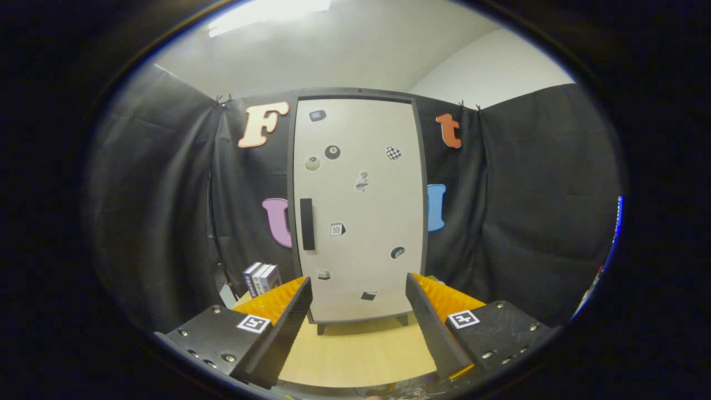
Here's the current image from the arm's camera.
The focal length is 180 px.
Input: What's the range from the camera to the box near (261, 278)? Answer in a sentence.
Output: That's 0.610m.
Input: Measure the straight-line distance from the box near (261, 278) to the handle near (306, 224). Tell me briefly.
Output: Looks like 0.419m.
Input: Looking at this photo, would you say the handle near (306, 224) is nearer to the camera than point (427, 154)?
Output: yes
Input: Can you tell how far point (411, 121) is from the camera? Answer in a sentence.
Output: It's 0.467m away.
Input: how far away is point (360, 292) from the camera in this shot
Tell me briefly.
Output: About 0.493m.
Input: Kindly provide the distance between point (301, 154) and point (411, 121). Answer in a sentence.
Output: The distance is about 0.334m.
